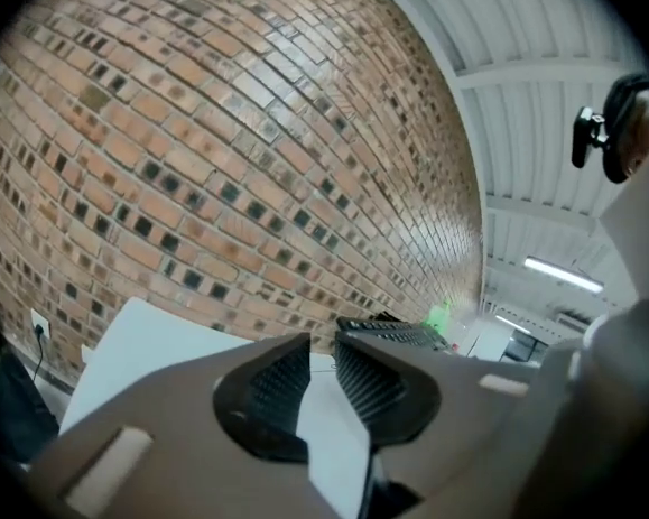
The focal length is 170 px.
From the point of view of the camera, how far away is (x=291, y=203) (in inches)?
17.47

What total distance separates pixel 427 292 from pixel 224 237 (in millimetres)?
1281

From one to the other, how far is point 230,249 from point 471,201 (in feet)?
5.836

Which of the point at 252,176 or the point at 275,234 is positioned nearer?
the point at 252,176

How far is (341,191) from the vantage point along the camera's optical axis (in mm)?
509

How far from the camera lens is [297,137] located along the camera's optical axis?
0.387 metres

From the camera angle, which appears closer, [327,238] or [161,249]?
[161,249]

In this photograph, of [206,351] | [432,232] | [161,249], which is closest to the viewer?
[161,249]

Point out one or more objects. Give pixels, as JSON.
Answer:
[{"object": "keyboard", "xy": [386, 333]}]

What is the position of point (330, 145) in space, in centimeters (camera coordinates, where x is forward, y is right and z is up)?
(43.9, 1.9, 33.7)

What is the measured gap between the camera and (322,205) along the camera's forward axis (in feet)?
1.616

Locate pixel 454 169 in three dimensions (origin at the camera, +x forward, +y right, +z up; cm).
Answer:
(86.4, 84.7, 56.9)

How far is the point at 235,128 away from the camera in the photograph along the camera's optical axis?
307 mm

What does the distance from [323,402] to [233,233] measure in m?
0.550

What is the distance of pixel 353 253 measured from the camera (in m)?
0.619

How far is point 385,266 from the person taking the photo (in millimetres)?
743

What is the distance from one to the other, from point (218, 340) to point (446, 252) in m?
1.434

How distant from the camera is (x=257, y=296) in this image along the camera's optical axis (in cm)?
47.8
